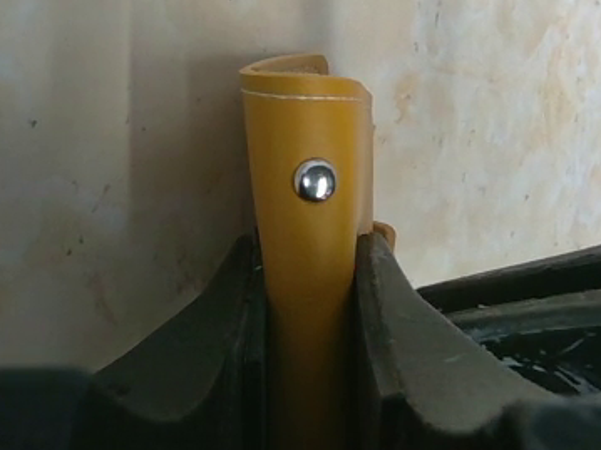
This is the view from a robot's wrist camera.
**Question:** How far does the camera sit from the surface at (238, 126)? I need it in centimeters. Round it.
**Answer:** 15

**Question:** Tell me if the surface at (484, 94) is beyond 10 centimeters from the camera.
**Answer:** Yes.

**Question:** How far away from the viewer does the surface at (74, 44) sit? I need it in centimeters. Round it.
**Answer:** 12

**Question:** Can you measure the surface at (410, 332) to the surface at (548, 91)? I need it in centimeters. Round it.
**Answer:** 23

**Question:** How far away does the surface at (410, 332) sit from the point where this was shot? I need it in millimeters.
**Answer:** 93

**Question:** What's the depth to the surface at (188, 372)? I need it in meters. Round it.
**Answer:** 0.08

